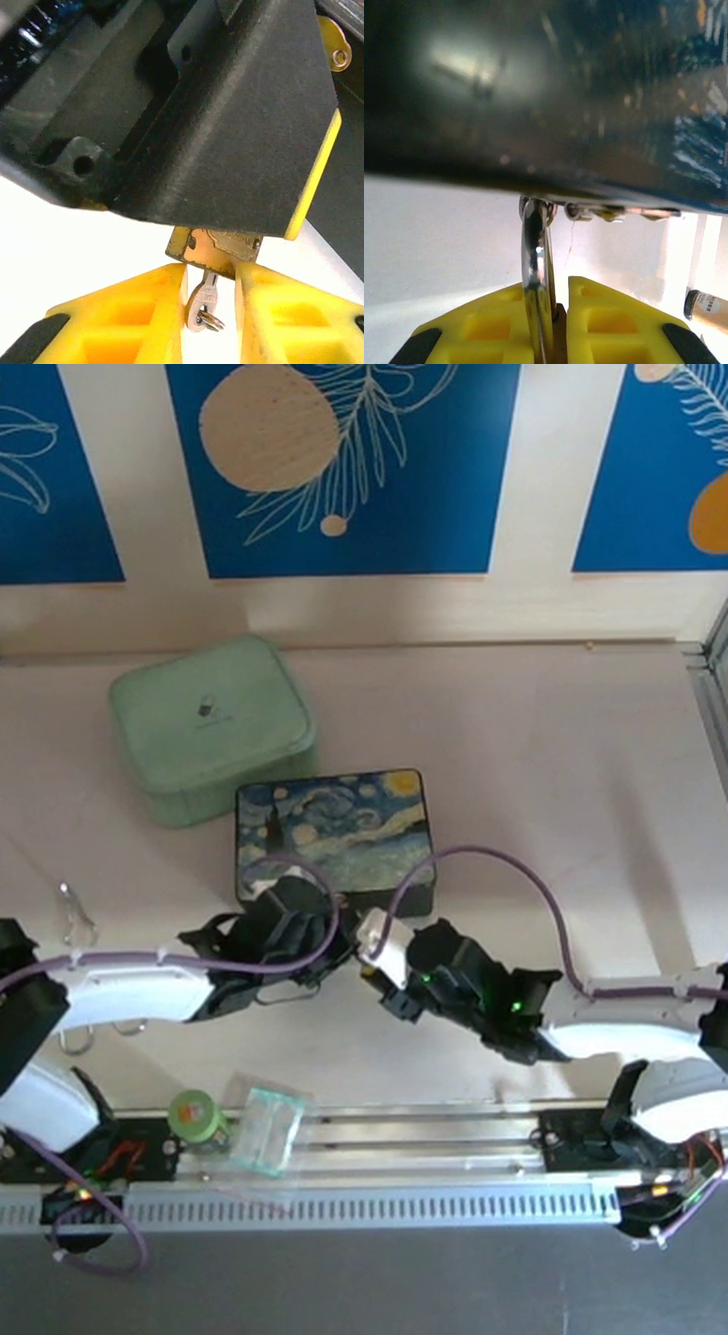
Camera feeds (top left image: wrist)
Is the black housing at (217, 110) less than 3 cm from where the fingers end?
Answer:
No.
